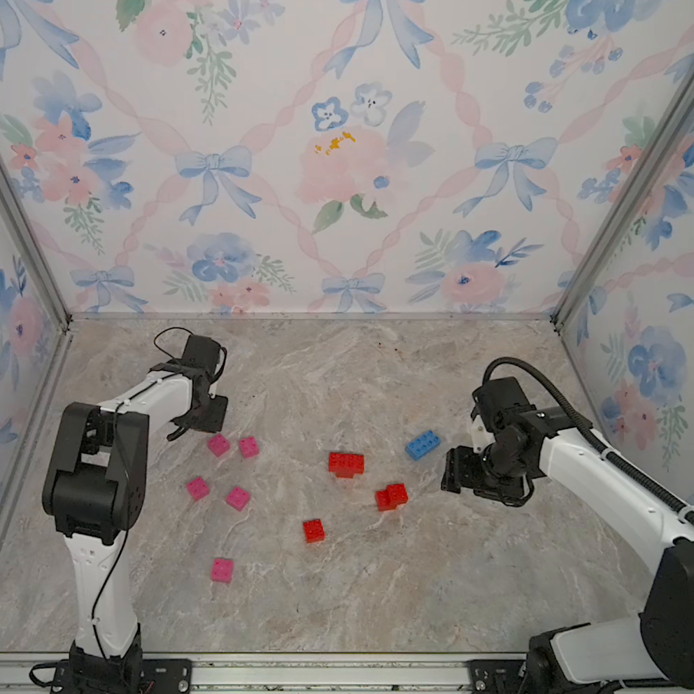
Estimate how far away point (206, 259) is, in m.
1.146
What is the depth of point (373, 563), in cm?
87.4
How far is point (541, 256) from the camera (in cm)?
113.9
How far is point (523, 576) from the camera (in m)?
0.863
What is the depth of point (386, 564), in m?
0.876
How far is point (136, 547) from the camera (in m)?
0.893
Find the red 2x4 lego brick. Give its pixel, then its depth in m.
(341, 464), 0.951 m
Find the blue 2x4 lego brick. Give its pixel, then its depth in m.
(422, 445), 0.993 m
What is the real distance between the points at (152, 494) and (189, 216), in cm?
55.4
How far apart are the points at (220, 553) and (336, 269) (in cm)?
65.0
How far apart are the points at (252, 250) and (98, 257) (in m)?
0.336
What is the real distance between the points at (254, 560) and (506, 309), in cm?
84.5
